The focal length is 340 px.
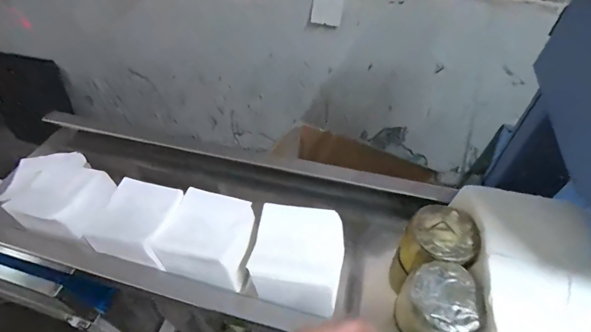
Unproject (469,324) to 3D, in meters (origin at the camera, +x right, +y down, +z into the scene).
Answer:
(0.214, 0.196, 0.423)

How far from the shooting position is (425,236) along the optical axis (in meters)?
0.50

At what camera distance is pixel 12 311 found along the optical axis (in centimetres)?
140.5

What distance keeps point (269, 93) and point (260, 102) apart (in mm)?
80

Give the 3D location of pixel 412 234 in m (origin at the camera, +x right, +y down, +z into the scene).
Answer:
(0.179, 0.106, 0.525)

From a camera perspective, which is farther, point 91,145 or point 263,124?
point 263,124

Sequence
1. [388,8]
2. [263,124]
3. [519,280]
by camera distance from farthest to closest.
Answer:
[263,124] → [388,8] → [519,280]

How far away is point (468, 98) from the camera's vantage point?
129.8 cm

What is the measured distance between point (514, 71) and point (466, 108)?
0.20 m

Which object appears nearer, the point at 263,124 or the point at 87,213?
the point at 87,213

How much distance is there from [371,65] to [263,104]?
22.99 inches

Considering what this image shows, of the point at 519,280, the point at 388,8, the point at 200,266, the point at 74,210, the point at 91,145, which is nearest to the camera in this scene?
the point at 519,280

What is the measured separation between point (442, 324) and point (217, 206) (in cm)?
35.2

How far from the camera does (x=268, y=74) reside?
1.60m

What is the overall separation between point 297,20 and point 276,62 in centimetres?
25.5

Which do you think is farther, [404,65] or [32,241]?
[404,65]

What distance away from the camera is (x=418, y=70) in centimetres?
132.8

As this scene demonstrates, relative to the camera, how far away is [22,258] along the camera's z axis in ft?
1.87

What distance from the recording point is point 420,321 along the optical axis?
17.34 inches

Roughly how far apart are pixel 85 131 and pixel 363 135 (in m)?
1.12

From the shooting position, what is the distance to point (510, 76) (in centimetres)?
119.4

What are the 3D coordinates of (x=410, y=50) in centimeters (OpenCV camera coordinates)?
(43.1, -43.8, 128.2)

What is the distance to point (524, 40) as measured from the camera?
1.12m
